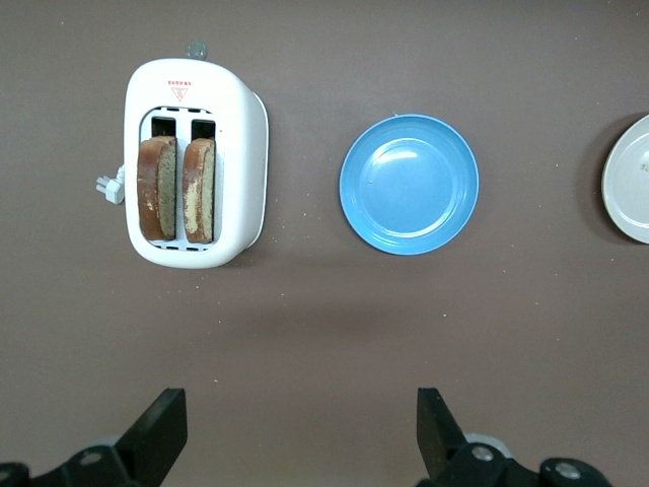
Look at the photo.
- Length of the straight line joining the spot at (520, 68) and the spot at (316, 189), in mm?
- 338 millimetres
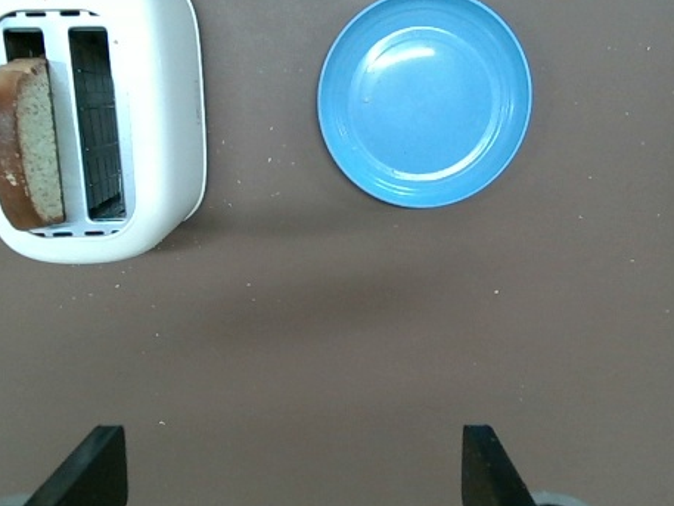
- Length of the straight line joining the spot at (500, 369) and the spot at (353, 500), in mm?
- 223 millimetres
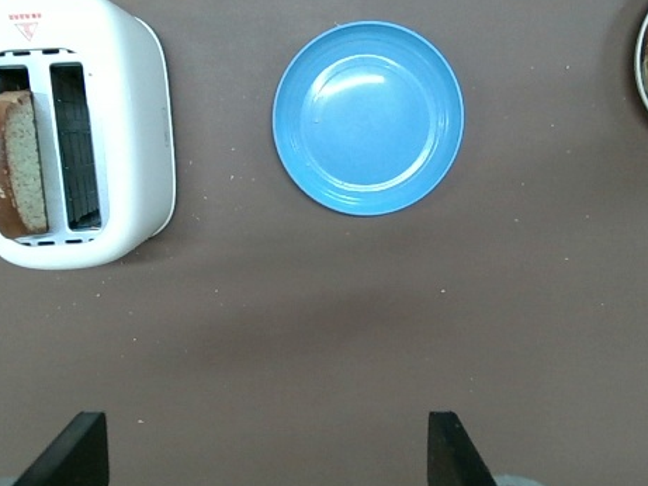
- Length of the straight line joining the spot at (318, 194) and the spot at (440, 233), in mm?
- 149 millimetres
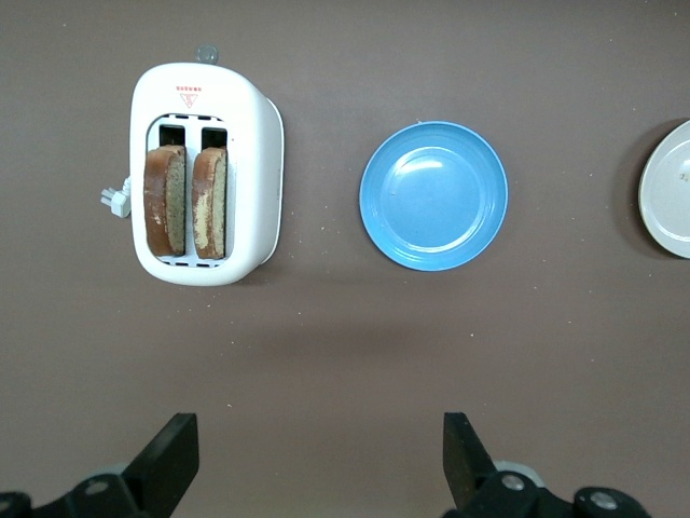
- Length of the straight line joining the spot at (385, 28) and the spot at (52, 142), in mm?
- 471 millimetres
